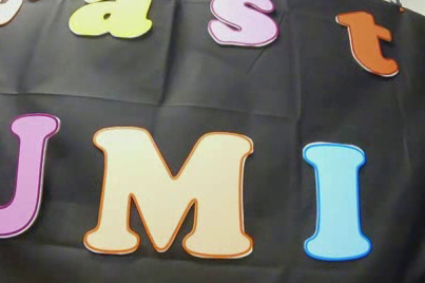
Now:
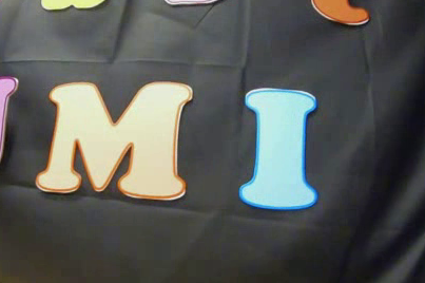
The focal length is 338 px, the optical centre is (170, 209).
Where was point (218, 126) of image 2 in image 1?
[279, 180]
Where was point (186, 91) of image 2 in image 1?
[247, 143]
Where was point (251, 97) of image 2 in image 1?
[308, 151]
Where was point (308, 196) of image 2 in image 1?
[364, 246]
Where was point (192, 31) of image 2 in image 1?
[244, 76]
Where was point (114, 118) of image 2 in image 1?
[173, 171]
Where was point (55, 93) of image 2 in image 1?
[100, 137]
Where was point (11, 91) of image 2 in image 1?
[49, 132]
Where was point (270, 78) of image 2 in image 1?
[323, 131]
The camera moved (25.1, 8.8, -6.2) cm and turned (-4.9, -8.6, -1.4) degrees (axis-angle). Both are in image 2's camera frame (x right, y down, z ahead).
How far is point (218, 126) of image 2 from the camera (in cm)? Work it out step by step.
Same point in image 1: (279, 180)
Lens distortion: too large to triangulate
Depth ≈ 74.9 cm
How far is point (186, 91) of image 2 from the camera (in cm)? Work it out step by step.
Same point in image 1: (247, 143)
Lens distortion: too large to triangulate
Depth ≈ 75.8 cm
